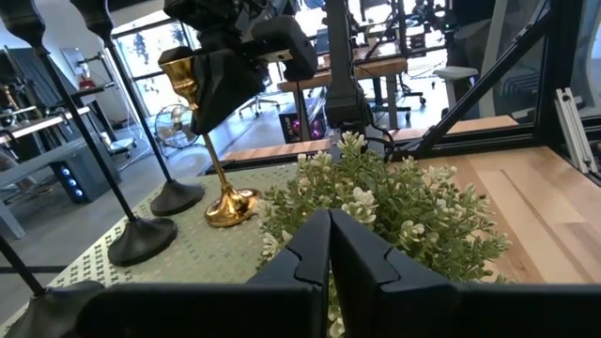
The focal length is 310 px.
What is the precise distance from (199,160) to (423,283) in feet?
12.516

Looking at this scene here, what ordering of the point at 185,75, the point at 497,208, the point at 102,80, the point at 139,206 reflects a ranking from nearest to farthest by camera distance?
the point at 185,75
the point at 139,206
the point at 497,208
the point at 102,80

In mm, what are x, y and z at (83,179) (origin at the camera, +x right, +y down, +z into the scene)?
(-2341, 82, 3215)

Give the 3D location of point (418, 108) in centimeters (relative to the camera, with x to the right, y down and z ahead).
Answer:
(136.3, -74.9, 356.6)

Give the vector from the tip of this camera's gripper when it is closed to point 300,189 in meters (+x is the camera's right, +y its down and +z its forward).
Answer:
(-0.011, -0.007, 0.104)

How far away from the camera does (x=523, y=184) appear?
51.9 centimetres

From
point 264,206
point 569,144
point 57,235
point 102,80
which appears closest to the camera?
point 264,206

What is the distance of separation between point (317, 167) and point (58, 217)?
384.5cm

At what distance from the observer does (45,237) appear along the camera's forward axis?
274.3 centimetres

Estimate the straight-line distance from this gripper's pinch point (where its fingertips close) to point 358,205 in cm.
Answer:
7.1

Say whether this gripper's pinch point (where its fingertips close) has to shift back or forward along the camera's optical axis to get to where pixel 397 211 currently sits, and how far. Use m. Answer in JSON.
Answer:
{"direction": "forward", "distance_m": 0.073}

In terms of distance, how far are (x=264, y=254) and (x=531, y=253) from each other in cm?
35.1

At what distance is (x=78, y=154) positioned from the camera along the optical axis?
3174 mm

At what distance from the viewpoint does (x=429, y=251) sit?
17.5 cm

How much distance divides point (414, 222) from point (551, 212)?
0.402m

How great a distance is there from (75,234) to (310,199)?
3.238m

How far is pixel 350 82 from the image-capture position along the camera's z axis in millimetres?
625

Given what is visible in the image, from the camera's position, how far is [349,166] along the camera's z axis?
218 mm

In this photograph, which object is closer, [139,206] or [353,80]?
[139,206]

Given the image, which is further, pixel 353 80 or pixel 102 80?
pixel 102 80

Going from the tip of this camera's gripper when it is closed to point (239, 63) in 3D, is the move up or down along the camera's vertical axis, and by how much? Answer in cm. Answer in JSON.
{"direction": "up", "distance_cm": 12.3}

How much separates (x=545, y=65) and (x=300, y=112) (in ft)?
5.020

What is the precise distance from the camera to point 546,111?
0.588m

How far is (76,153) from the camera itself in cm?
315.8

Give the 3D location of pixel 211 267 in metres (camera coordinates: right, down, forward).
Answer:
(-0.083, 0.087, 0.277)

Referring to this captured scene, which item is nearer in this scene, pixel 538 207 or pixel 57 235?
pixel 538 207

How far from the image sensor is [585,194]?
1.518 feet
